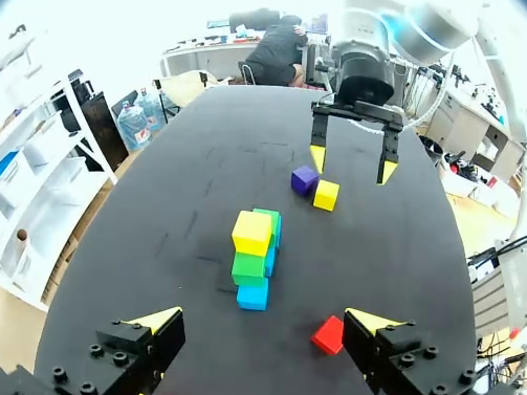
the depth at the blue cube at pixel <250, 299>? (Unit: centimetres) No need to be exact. Roughly 22 centimetres.
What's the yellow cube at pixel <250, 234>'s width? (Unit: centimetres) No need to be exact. Something like 3 centimetres.
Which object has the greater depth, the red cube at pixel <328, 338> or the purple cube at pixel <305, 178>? That would be the purple cube.
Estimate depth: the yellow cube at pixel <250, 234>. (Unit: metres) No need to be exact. The yellow cube at pixel <250, 234> sits about 0.20 metres away.
